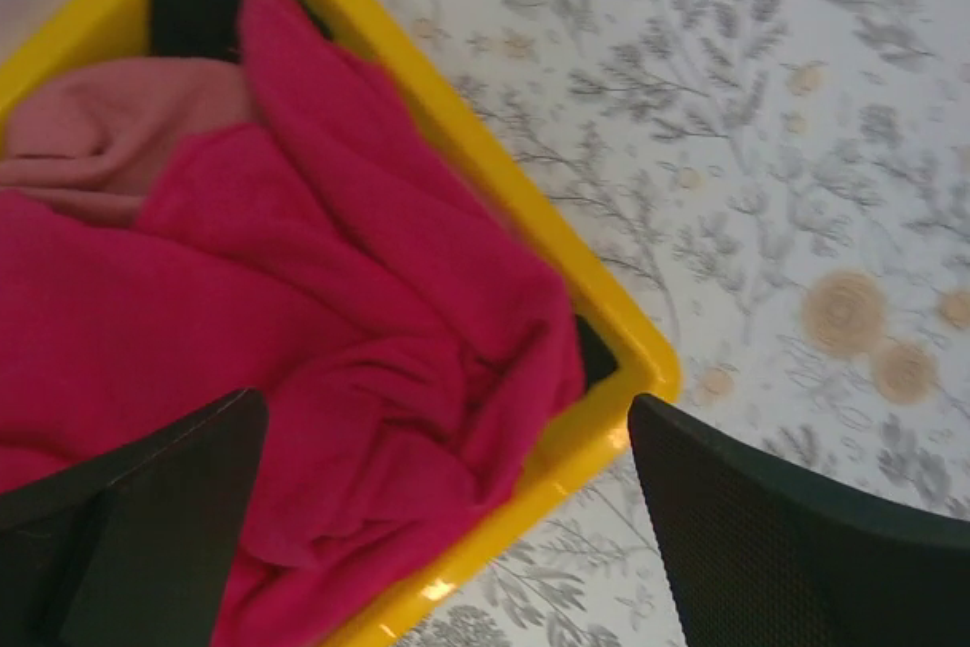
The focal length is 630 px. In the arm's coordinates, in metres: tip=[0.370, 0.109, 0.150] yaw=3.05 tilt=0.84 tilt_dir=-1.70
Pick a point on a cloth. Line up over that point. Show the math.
Cloth: at (97, 134)
Going straight down, the gripper lands at: (436, 380)
Offset right in the image ≈ -0.118 m
Offset up in the image ≈ 0.084 m
Image right, in the arm's axes = (cos(yaw), sin(yaw)) = (cos(3.05), sin(3.05)) = (-0.996, 0.091)
Image up, in the arm's axes = (-sin(yaw), cos(yaw)) = (-0.091, -0.996)
Move = offset right * image right + offset up * image up = -0.118 * (-0.996, 0.091) + 0.084 * (-0.091, -0.996) = (0.110, -0.094) m
New position = tip + move = (0.370, 0.109) + (0.110, -0.094) = (0.480, 0.015) m
Length of the move = sqrt(0.110^2 + (-0.094)^2) = 0.145 m
Lined up already (within 0.02 m)? 0.145 >= 0.02, so no
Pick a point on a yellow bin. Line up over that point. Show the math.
Yellow bin: at (104, 24)
Going straight down, the gripper lands at: (436, 380)
Offset right in the image ≈ -0.114 m
Offset up in the image ≈ 0.120 m
Image right, in the arm's axes = (cos(yaw), sin(yaw)) = (cos(3.05), sin(3.05)) = (-0.996, 0.091)
Image up, in the arm's axes = (-sin(yaw), cos(yaw)) = (-0.091, -0.996)
Move = offset right * image right + offset up * image up = -0.114 * (-0.996, 0.091) + 0.120 * (-0.091, -0.996) = (0.103, -0.130) m
New position = tip + move = (0.370, 0.109) + (0.103, -0.130) = (0.473, -0.021) m
Length of the move = sqrt(0.103^2 + (-0.130)^2) = 0.166 m
Lined up already (within 0.02 m)? 0.166 >= 0.02, so no
